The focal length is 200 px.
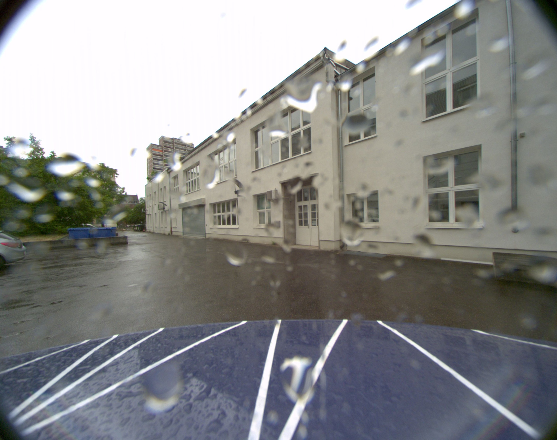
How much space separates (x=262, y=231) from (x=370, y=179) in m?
6.69

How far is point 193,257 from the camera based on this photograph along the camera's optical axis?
30.2ft

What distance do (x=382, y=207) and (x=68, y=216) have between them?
1094 inches

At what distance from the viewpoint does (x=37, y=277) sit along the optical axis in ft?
20.9

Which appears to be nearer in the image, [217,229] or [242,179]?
[242,179]

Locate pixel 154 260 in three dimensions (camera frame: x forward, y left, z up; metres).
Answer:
(9.01, 5.75, -1.76)

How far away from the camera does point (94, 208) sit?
1936cm

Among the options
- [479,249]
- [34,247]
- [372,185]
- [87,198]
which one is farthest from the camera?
[87,198]

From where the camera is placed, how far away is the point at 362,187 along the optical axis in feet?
26.3

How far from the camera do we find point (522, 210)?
198 inches

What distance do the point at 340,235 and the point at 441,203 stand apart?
3730 mm

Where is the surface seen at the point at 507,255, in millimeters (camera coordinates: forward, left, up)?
(5279, -6143, -908)

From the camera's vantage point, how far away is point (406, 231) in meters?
6.95

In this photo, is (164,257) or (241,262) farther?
(164,257)

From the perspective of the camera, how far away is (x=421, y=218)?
6620mm

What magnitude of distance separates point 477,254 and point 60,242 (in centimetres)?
1952

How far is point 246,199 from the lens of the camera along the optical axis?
13114 millimetres

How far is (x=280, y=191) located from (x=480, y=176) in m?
7.70

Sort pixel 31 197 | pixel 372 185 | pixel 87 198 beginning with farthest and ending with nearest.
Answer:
pixel 87 198, pixel 31 197, pixel 372 185

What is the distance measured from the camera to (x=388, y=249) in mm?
7442

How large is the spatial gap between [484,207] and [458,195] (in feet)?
2.60

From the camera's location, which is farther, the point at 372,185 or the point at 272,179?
the point at 272,179

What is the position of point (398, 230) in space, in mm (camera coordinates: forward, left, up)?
(7119, -4333, -315)
